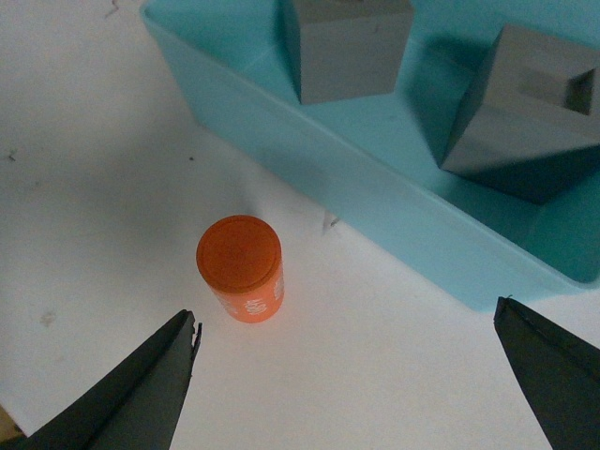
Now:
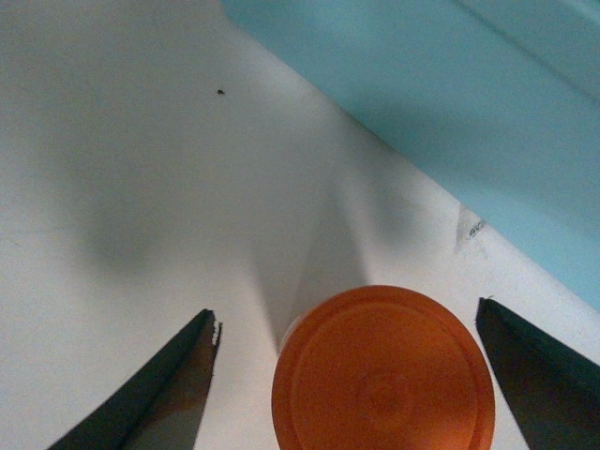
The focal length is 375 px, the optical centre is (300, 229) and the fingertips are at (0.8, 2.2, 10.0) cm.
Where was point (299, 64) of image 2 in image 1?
[232, 140]
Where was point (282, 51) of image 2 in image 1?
[223, 134]
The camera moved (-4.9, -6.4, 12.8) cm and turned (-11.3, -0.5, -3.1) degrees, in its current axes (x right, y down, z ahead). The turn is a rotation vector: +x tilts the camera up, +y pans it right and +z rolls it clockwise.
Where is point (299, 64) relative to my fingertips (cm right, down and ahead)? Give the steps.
In image 1: (232, 140)
Lens distortion: small
Without the rotation = (232, 140) rotated by (11.3, 0.5, 3.1) degrees = (238, 53)
Disparity in x = 238 - 299 = -61 px
Pixels from centre = 238 - 300 = -62 px
Depth = (focal length * move right - pixels from centre * move ahead) / disparity = (375 * (-4.9) - (-62) * 12.8) / (-61) = (-1837.5 - (-793.6)) / (-61) = -1043.9 / (-61) = 17.1 cm
Right of the camera = (x - centre x) * depth / focal length = (299 - 300) * 17.1 / 375 = 0.0 cm
Down from the camera = (y - centre y) * depth / focal length = (64 - 229) * 17.1 / 375 = -7.5 cm
From the fingertips = (right, down, depth) - fingertips = (0.0, -7.5, 17.1) - (0.8, 2.2, 10.0) = (-0.8, -9.7, 7.1) cm
Between the fingers? no
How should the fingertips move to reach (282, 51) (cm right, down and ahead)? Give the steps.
In image 1: (223, 134)
Lens distortion: small
Without the rotation = (223, 134) rotated by (11.3, 0.5, 3.1) degrees = (228, 46)
Disparity in x = 228 - 282 = -54 px
Pixels from centre = 228 - 300 = -72 px
Depth = (focal length * move right - pixels from centre * move ahead) / disparity = (375 * (-4.9) - (-72) * 12.8) / (-54) = (-1837.5 - (-921.6)) / (-54) = -915.9 / (-54) = 17.0 cm
Right of the camera = (x - centre x) * depth / focal length = (282 - 300) * 17.0 / 375 = -0.8 cm
Down from the camera = (y - centre y) * depth / focal length = (51 - 229) * 17.0 / 375 = -8.1 cm
From the fingertips = (right, down, depth) - fingertips = (-0.8, -8.1, 17.0) - (0.8, 2.2, 10.0) = (-1.6, -10.3, 7.0) cm
Between the fingers? no
